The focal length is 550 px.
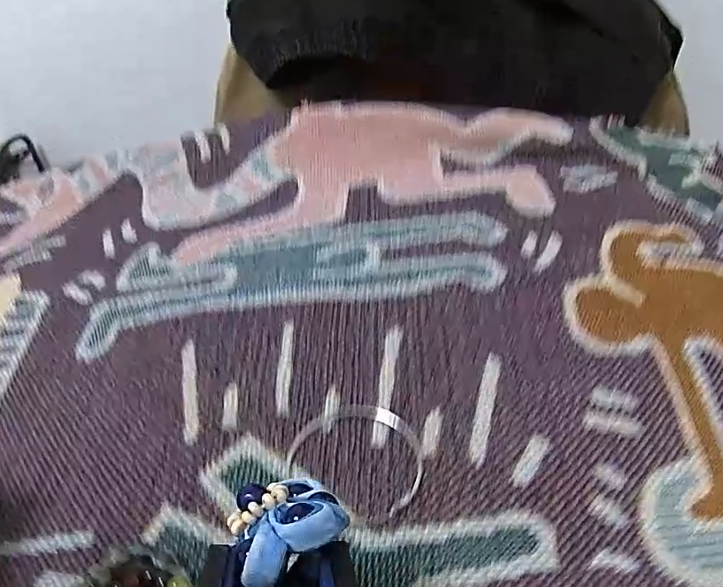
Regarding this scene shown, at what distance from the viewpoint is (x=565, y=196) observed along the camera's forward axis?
1.074 feet

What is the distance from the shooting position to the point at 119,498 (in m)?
0.18

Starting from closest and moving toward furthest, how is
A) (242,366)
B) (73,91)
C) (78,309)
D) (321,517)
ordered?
1. (321,517)
2. (242,366)
3. (78,309)
4. (73,91)

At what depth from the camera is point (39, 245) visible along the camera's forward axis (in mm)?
357

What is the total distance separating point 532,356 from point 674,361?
0.07m

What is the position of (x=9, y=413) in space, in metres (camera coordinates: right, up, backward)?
(-0.175, -0.053, -0.227)

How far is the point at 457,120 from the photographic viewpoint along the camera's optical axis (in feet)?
1.22

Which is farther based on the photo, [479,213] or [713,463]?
[479,213]

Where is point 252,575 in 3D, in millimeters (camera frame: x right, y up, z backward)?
(-21, -56, -97)

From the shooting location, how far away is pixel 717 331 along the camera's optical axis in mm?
231

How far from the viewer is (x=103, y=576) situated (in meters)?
0.15

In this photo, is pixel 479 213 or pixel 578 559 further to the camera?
pixel 479 213

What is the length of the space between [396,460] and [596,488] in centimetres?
7.6

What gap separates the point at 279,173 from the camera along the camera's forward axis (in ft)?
1.22

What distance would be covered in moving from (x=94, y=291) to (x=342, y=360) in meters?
0.16

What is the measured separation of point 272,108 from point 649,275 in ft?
1.32

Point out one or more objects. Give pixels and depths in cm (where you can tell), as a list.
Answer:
- black garment (442, 18): 51.6 cm
- thin silver bangle (354, 460)
- patterned cloth (531, 390): 21.3 cm
- blue flower bracelet (292, 522)

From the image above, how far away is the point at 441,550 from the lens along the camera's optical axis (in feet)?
0.53
